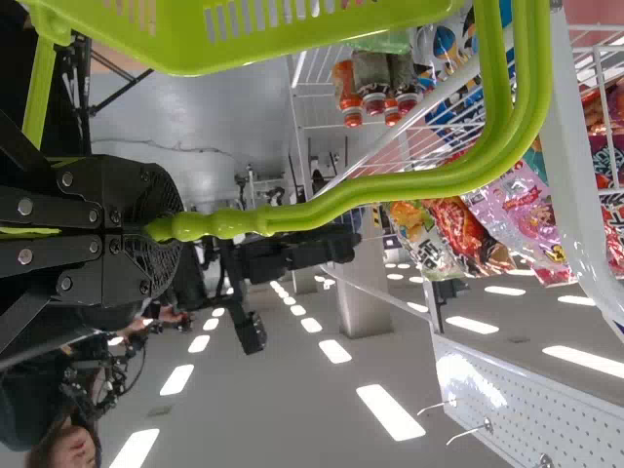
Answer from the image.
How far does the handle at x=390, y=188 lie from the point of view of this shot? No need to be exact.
147 millimeters
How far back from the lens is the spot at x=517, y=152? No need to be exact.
129 millimeters
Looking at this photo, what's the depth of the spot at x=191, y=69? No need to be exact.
269 millimeters
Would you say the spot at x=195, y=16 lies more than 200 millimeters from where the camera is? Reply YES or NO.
YES
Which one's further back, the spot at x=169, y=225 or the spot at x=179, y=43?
the spot at x=179, y=43
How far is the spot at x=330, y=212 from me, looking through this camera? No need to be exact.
155 millimeters
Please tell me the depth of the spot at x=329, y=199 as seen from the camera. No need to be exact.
154 millimeters
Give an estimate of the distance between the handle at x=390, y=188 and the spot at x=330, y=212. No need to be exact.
26 millimeters
